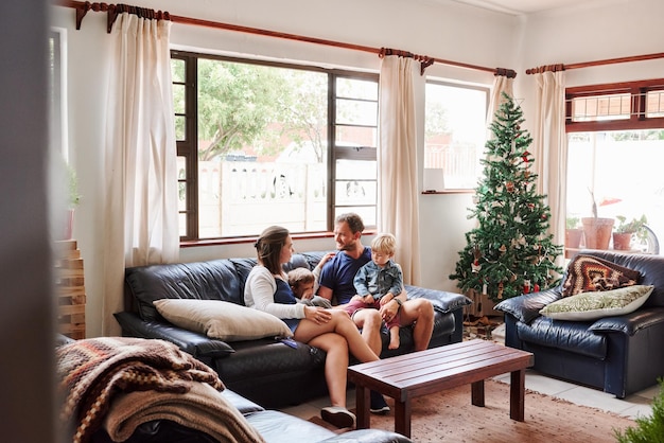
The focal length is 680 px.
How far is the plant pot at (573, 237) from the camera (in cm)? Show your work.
Edges: (573, 228), (573, 248)
Actual size ≈ 19.4 cm
Apparent size = 248 - 228 = 20 px
Distance = focal length * actual size / apparent size = 680 * 19.4 / 20 = 659.6 cm
